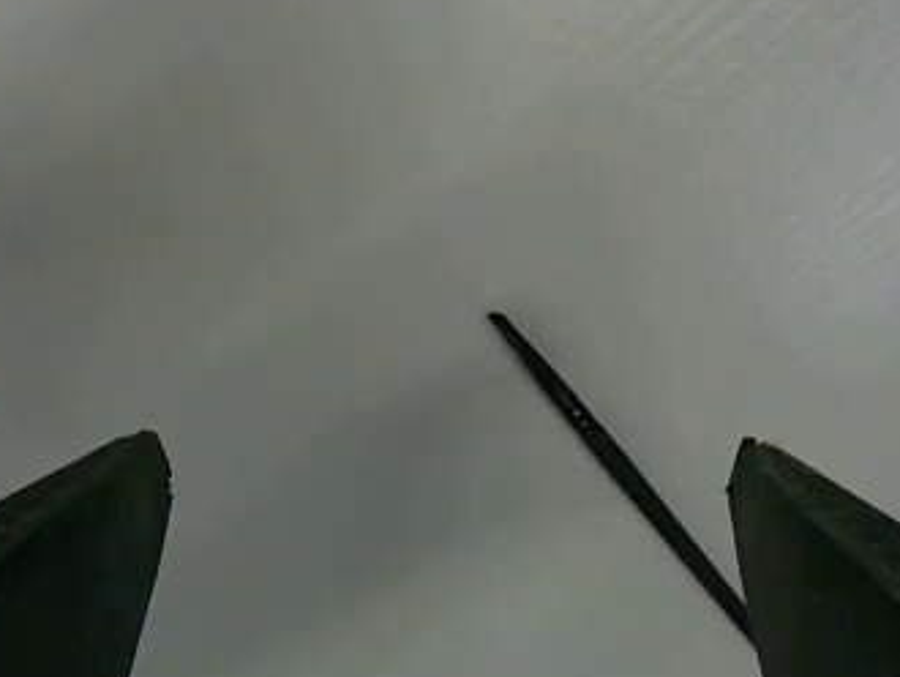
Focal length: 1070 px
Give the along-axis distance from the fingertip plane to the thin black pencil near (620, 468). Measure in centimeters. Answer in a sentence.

Looking down the gripper's axis, the fingertips are behind the thin black pencil near (620, 468) by 5.8 cm.

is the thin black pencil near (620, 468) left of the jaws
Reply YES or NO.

NO

